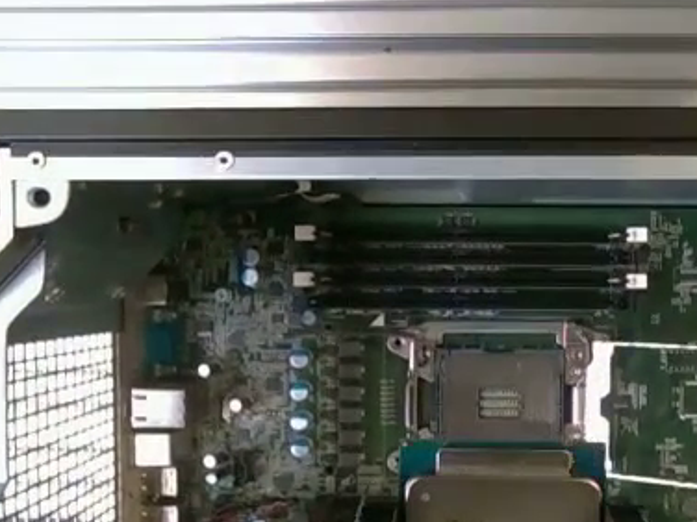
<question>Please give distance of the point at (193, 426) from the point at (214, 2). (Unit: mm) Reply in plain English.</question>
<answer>Measured in 3D, the distance from the point at (193, 426) to the point at (214, 2) is 204mm.</answer>
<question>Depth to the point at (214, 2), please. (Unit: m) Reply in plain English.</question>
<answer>The z-distance from the camera to the point at (214, 2) is 0.201m.</answer>
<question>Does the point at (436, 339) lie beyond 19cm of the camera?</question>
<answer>Yes.</answer>
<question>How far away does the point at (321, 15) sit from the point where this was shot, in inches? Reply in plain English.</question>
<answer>The depth of the point at (321, 15) is 7.7in.</answer>
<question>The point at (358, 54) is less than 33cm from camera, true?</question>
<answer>Yes.</answer>
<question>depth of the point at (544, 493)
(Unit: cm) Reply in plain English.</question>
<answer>The distance between the lens and the point at (544, 493) is 15.3cm.</answer>
